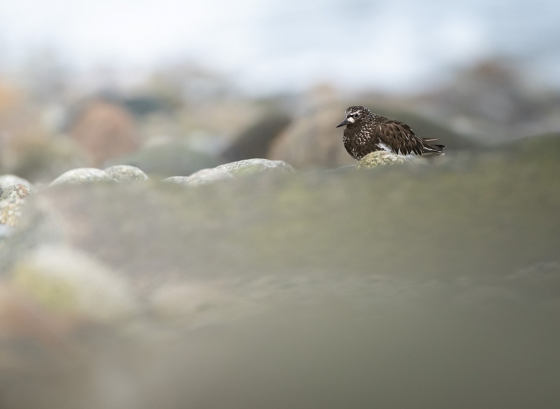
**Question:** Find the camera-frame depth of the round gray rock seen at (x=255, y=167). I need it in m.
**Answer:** 1.46 metres.

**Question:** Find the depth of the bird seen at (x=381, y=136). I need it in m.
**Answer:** 1.54 metres.

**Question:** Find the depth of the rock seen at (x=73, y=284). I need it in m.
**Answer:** 1.25 metres.

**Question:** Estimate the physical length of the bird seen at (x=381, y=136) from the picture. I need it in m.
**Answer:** 0.23 metres.

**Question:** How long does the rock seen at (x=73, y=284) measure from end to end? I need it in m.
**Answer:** 0.22 metres.

